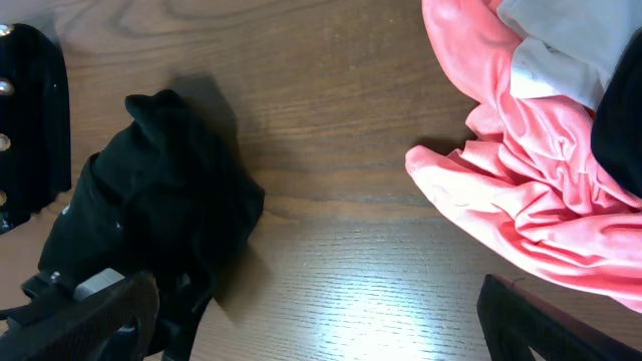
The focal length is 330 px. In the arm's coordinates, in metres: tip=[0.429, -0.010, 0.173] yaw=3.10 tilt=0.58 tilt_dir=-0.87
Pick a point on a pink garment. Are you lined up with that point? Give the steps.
Pink garment: pixel (523, 189)
Where the gripper would land: (410, 219)
Gap right in the image ≈ 0.074 m
Gap up in the image ≈ 0.028 m
Image right, in the arm's axes = (cos(yaw), sin(yaw)) = (cos(3.10), sin(3.10)) = (-0.999, 0.042)
Image up, in the arm's axes = (-sin(yaw), cos(yaw)) = (-0.042, -0.999)
Move = gap right * image right + gap up * image up = 0.074 * (-0.999, 0.042) + 0.028 * (-0.042, -0.999) = (-0.075, -0.025) m
New position = tip + move = (0.429, -0.010) + (-0.075, -0.025) = (0.354, -0.035) m
Distance to move = sqrt((-0.075)^2 + (-0.025)^2) = 0.079 m
Lined up (within 0.02 m)? 0.079 >= 0.02, so no
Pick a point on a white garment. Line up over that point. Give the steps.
White garment: pixel (576, 33)
Where the gripper would land: (410, 219)
Gap right in the image ≈ 0.096 m
Gap up in the image ≈ 0.116 m
Image right, in the arm's axes = (cos(yaw), sin(yaw)) = (cos(3.10), sin(3.10)) = (-0.999, 0.042)
Image up, in the arm's axes = (-sin(yaw), cos(yaw)) = (-0.042, -0.999)
Move = gap right * image right + gap up * image up = 0.096 * (-0.999, 0.042) + 0.116 * (-0.042, -0.999) = (-0.101, -0.112) m
New position = tip + move = (0.429, -0.010) + (-0.101, -0.112) = (0.328, -0.122) m
Distance to move = sqrt((-0.101)^2 + (-0.112)^2) = 0.151 m
Already lined up (within 0.02 m)? 0.151 >= 0.02, so no
